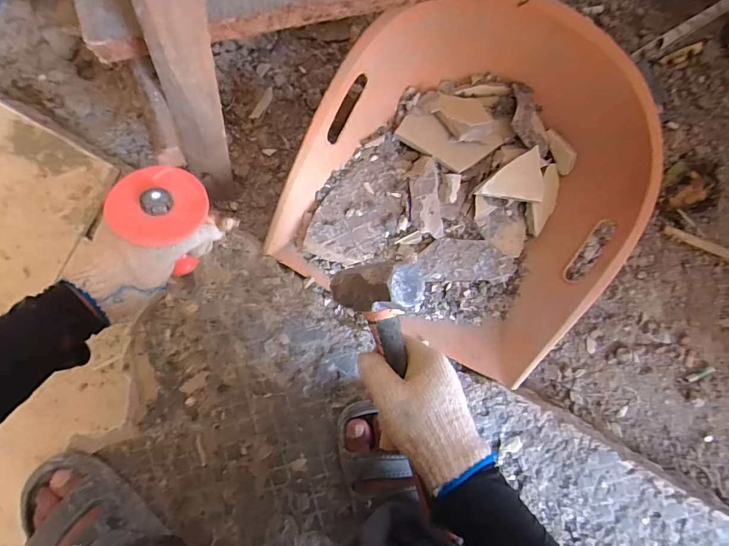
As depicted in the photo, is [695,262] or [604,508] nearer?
[604,508]

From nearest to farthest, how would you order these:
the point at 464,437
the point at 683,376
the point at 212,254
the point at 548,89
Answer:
the point at 464,437 < the point at 212,254 < the point at 548,89 < the point at 683,376

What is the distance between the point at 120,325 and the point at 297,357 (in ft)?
0.706

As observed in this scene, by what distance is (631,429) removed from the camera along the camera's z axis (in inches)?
24.68

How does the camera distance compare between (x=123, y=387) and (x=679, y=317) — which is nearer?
(x=123, y=387)

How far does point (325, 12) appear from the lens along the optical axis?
15.68 inches

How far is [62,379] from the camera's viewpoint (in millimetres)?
497

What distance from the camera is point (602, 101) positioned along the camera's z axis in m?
0.510

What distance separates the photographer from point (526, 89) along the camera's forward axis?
21.80 inches

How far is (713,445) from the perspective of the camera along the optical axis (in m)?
0.635

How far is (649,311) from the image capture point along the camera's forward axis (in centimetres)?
61.9

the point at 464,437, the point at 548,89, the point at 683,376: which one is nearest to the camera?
the point at 464,437

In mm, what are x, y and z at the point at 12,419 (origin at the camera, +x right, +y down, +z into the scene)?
(-433, 181, 505)

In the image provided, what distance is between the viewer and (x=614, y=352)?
0.620 m

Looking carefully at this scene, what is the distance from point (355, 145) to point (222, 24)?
0.217 metres

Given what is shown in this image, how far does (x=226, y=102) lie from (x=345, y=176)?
229mm

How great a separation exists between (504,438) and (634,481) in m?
0.186

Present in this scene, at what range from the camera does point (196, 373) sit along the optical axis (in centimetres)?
50.6

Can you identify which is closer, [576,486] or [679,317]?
[576,486]

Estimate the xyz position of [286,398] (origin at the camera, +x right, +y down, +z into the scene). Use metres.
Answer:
(-0.097, 0.156, 0.509)

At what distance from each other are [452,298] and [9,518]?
0.606m

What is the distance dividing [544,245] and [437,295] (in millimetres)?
167

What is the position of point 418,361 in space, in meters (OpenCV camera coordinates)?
(0.049, 0.081, 0.373)
